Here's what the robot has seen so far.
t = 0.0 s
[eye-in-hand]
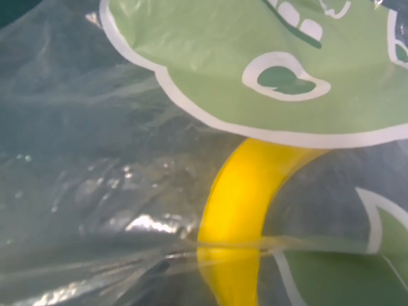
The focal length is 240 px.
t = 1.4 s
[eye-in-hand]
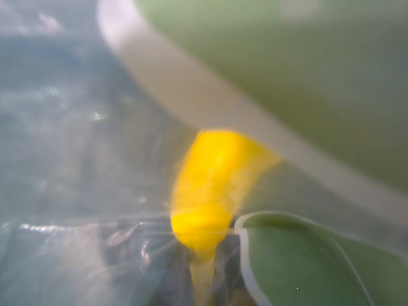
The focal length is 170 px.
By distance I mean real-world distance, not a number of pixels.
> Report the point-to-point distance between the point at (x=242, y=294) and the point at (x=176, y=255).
3.1 cm
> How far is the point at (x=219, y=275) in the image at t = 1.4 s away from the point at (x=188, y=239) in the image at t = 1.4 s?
2.0 cm
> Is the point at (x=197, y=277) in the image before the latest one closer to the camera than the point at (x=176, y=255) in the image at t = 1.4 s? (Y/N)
N
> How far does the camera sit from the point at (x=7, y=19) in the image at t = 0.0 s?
17.7 cm
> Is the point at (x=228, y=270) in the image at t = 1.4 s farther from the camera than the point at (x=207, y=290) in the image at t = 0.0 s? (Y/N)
N
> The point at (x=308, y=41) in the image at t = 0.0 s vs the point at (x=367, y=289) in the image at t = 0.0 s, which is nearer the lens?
the point at (x=367, y=289) in the image at t = 0.0 s
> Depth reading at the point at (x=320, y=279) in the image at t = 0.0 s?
8.6 cm
